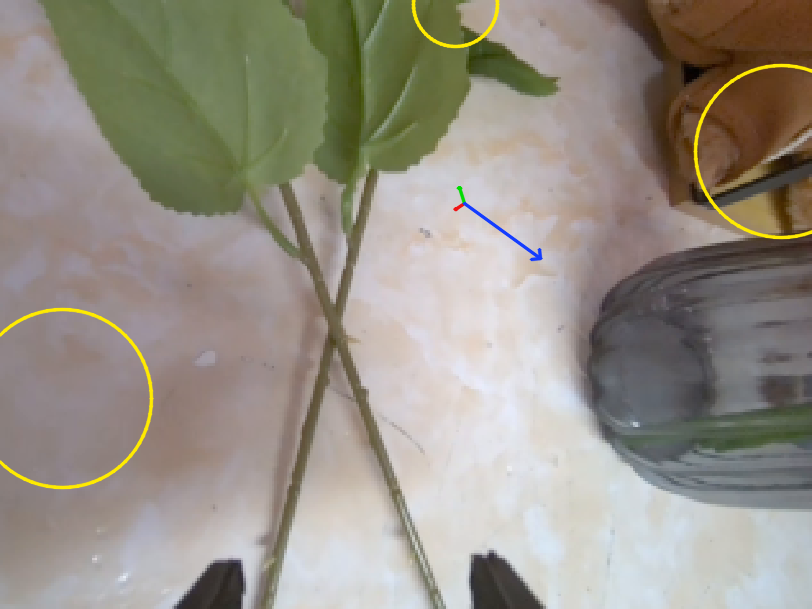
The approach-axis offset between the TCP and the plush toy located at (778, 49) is 171 millimeters.
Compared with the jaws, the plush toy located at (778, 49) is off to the right.
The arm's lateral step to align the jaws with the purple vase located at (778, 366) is 134 millimeters to the right.
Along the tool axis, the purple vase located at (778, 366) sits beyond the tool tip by 57 millimeters.
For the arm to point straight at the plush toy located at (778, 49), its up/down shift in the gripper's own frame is 106 millimeters up.
